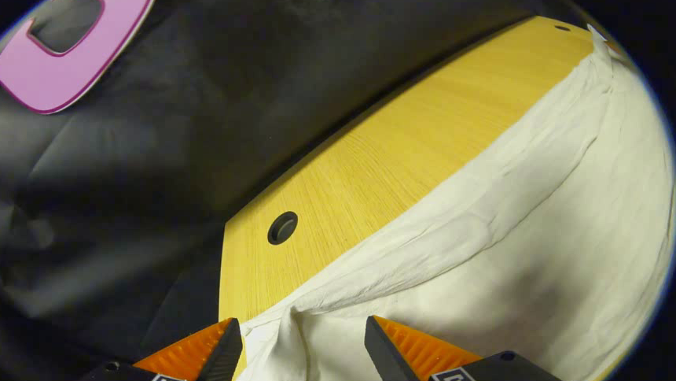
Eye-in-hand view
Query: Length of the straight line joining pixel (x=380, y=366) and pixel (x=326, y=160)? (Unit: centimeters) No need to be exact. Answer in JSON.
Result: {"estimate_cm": 29}
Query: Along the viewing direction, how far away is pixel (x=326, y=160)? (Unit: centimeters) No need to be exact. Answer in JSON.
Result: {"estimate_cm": 35}
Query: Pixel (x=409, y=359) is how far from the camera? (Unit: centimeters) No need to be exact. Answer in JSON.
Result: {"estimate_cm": 8}
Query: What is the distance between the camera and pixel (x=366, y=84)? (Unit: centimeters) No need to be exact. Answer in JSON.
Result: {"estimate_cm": 34}
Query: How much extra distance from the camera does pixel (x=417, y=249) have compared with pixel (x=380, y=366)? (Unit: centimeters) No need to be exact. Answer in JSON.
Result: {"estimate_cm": 7}
